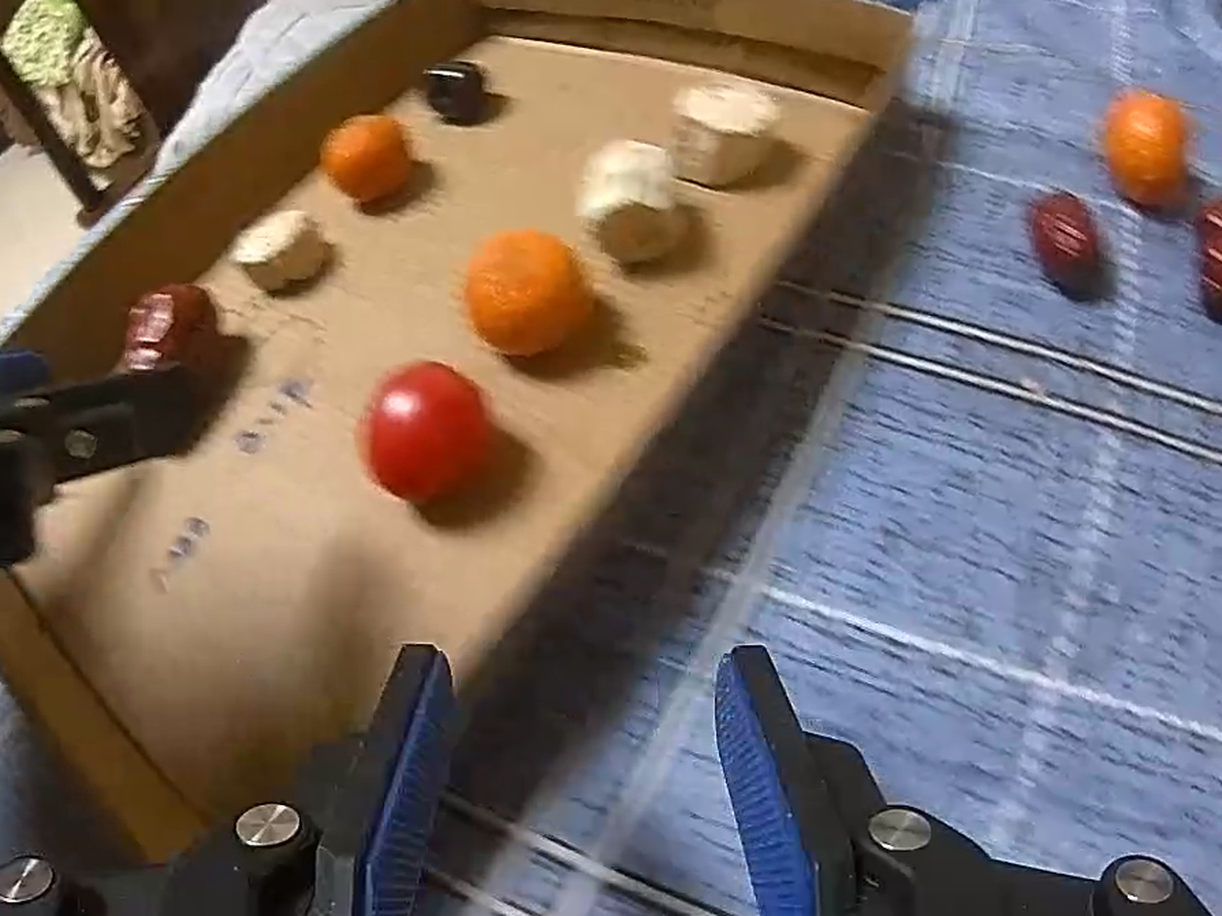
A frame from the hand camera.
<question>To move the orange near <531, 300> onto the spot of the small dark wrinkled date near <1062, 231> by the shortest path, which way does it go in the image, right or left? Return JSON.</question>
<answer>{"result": "right"}</answer>
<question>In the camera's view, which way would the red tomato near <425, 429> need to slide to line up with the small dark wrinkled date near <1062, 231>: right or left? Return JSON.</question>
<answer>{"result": "right"}</answer>
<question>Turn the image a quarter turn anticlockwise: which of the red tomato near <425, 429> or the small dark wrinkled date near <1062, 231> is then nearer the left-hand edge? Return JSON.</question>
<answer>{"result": "the small dark wrinkled date"}</answer>
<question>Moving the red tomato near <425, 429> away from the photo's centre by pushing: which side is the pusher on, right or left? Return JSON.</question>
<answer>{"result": "right"}</answer>
